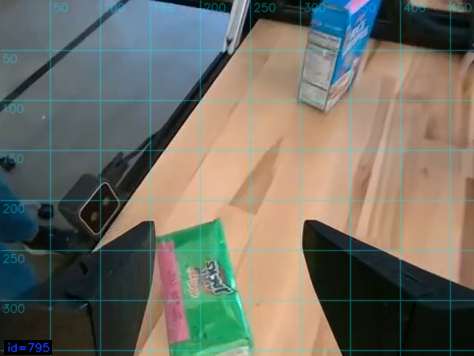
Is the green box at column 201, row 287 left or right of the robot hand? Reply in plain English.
Measured against the claw, the green box at column 201, row 287 lies left.

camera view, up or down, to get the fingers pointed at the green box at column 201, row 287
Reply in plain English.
Per the wrist feed, pointing the jaws at the green box at column 201, row 287 needs a move down.

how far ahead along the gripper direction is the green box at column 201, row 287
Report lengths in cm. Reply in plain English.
Along the tool axis, the green box at column 201, row 287 sits beyond the tool tip by 4.4cm.

